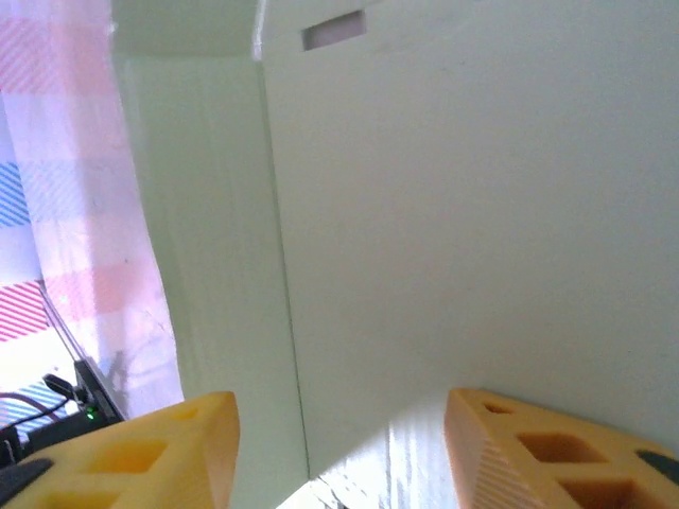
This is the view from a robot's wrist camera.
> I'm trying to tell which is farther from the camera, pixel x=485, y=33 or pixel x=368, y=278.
pixel x=368, y=278
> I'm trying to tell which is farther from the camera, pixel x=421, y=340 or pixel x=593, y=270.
pixel x=421, y=340
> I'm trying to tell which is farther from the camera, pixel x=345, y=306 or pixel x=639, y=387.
pixel x=345, y=306
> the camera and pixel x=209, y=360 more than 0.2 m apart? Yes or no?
no
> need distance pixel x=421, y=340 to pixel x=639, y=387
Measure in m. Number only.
0.044
